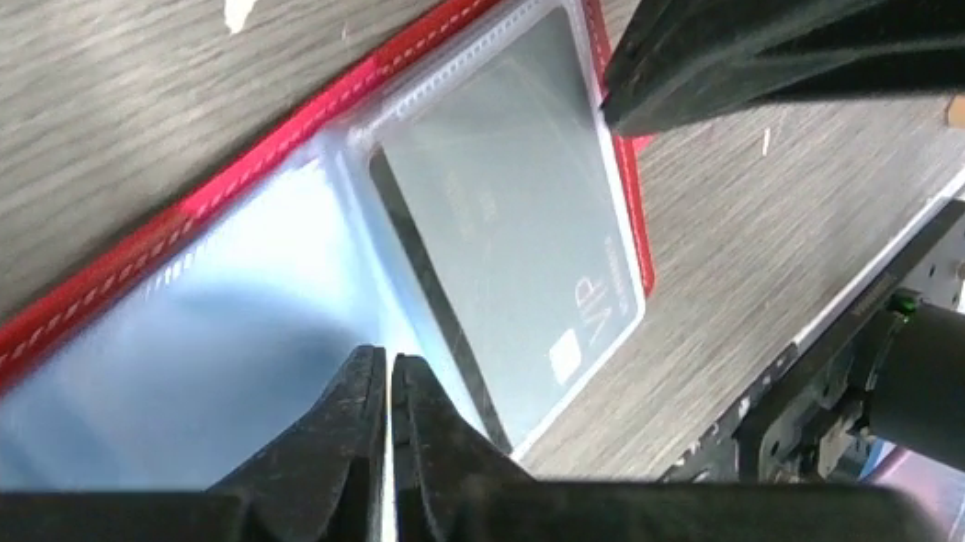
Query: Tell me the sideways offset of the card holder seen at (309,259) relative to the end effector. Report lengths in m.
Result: Left 0.013 m.
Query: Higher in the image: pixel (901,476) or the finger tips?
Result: The finger tips.
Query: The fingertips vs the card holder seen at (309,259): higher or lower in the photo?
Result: Lower.
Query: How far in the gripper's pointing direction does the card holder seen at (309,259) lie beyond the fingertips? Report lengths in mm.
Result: 6 mm.
